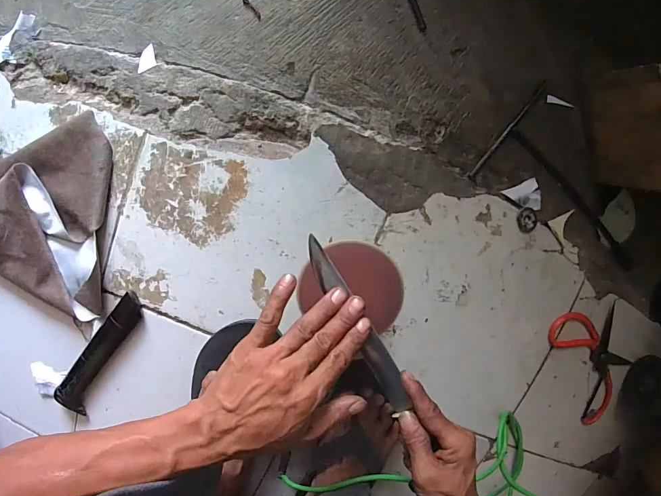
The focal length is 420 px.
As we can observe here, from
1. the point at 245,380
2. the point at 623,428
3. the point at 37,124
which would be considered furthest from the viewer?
the point at 623,428

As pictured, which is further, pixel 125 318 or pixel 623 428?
pixel 623 428

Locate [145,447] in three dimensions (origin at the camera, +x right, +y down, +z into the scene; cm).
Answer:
(-14.2, 15.4, 27.3)

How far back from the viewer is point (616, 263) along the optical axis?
0.51m

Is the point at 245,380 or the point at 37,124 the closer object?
the point at 245,380

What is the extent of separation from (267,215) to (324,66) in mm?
189

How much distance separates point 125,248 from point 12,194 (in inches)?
6.69

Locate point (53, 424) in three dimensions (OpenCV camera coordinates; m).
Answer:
(-0.418, 0.262, 0.489)

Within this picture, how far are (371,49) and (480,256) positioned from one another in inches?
10.88

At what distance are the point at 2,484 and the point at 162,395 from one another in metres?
0.30

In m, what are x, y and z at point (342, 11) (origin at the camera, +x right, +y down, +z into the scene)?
(0.025, -0.285, 0.444)

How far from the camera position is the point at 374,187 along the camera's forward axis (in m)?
0.47

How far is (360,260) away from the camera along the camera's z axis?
1.205 ft

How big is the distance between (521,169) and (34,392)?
0.75m

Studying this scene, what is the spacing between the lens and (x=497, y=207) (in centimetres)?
48.2

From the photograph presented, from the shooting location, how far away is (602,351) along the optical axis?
0.52 m

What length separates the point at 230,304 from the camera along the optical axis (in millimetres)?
483

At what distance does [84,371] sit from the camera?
0.47 m

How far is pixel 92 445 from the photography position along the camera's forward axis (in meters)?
0.26

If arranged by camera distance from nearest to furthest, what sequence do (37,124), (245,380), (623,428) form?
1. (245,380)
2. (37,124)
3. (623,428)

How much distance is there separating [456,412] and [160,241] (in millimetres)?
454

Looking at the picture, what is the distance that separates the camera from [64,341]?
1.563 feet

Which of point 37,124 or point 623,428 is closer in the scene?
point 37,124
